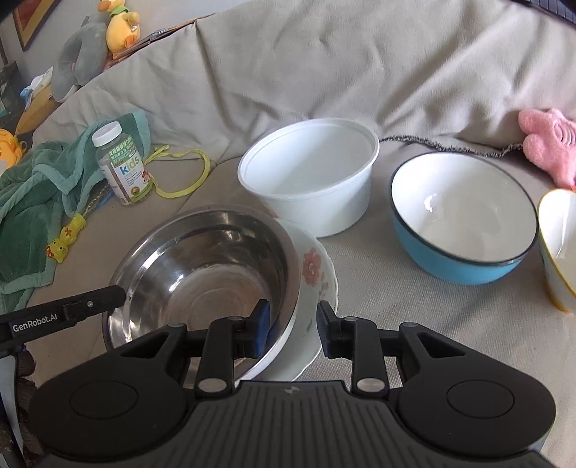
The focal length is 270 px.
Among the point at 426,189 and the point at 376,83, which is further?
the point at 376,83

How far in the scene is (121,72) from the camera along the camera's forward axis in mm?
460

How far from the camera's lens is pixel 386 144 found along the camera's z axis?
1.242ft

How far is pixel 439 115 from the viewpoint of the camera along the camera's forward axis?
1.115ft

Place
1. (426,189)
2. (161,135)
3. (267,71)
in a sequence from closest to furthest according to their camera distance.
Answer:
(426,189) < (267,71) < (161,135)

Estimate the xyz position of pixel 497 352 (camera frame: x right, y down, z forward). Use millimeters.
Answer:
(170, 90, 161)

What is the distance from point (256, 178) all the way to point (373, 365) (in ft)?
0.821

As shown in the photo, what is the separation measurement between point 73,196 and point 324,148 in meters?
0.540

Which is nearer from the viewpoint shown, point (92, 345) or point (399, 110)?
point (92, 345)

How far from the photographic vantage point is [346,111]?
40.5 cm

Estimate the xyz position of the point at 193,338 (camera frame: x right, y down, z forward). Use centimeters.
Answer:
(-3.5, 3.3, 8.5)

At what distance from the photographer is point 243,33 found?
0.353 meters

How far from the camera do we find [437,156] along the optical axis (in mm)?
231

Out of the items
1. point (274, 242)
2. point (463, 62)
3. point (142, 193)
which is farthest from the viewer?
point (142, 193)

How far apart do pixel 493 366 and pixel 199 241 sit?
18.6 centimetres

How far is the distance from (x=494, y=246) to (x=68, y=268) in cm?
64.2

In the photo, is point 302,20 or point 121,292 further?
point 302,20

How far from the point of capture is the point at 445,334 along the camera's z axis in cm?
18.7

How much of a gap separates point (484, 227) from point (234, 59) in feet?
1.531

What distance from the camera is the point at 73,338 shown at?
0.917 feet

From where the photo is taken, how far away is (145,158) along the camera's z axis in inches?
21.68

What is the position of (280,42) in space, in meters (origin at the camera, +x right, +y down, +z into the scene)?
(-0.021, -0.329, 0.350)

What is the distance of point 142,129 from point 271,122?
12.34 inches
